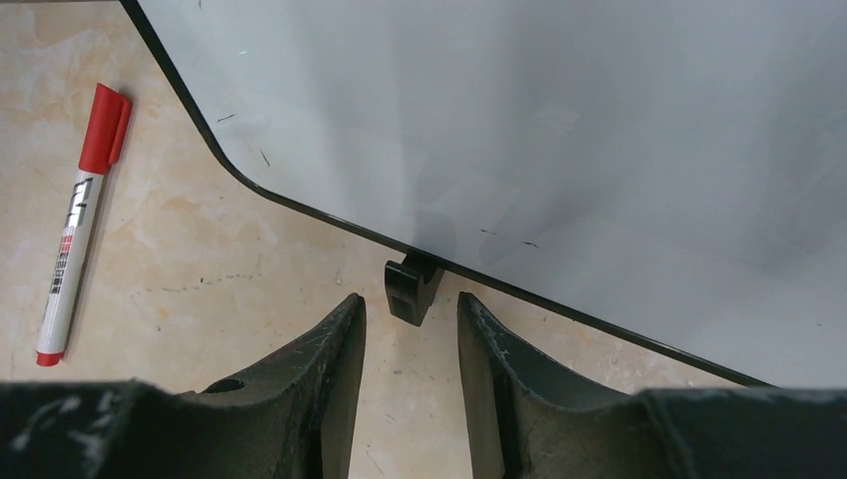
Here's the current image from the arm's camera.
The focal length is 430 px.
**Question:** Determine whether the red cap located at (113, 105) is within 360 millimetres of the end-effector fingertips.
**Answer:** Yes

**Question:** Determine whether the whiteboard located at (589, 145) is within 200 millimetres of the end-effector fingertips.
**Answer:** Yes

